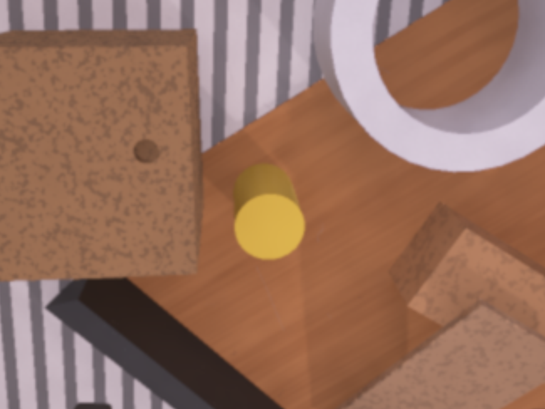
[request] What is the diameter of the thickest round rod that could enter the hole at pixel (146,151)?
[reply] about 0.8 centimeters
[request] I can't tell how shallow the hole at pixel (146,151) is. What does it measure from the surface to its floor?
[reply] about 0.5 centimeters
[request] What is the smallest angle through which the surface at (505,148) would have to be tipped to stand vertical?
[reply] about 90°
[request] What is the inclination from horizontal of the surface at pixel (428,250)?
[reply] about 90°
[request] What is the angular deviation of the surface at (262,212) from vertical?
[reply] about 90°
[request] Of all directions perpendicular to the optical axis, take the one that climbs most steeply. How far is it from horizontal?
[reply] about 20°
